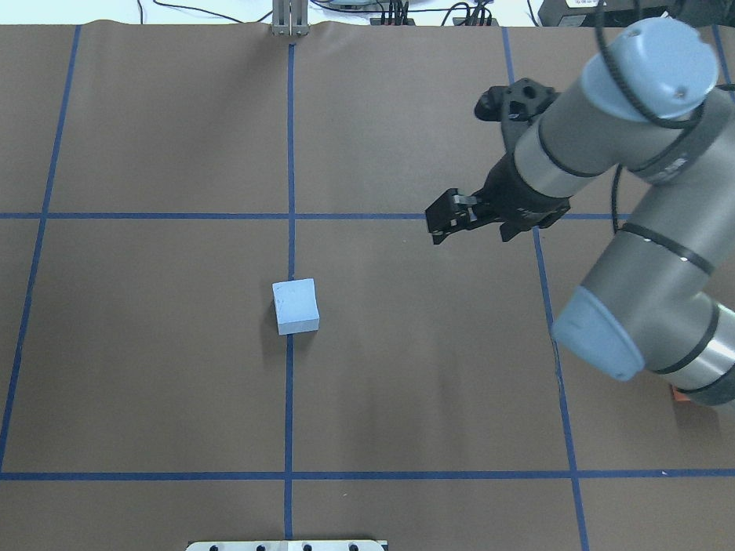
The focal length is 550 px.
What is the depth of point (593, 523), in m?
0.739
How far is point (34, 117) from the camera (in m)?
0.964
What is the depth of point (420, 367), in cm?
81.6
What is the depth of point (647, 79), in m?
0.374
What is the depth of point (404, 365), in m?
0.814
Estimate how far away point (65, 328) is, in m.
0.826
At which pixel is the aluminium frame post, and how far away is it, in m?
(289, 18), 0.989 m
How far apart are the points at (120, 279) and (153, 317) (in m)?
0.085
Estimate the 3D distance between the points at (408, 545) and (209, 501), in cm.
27.2
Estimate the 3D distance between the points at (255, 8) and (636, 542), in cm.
119.4
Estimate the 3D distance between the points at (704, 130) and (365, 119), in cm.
63.3
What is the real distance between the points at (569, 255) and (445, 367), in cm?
28.2
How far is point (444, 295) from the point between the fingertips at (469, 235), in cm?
18.8
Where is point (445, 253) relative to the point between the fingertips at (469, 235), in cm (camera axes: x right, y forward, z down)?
2.1, 19.6, 1.2
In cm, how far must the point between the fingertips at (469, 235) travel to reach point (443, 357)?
21.8
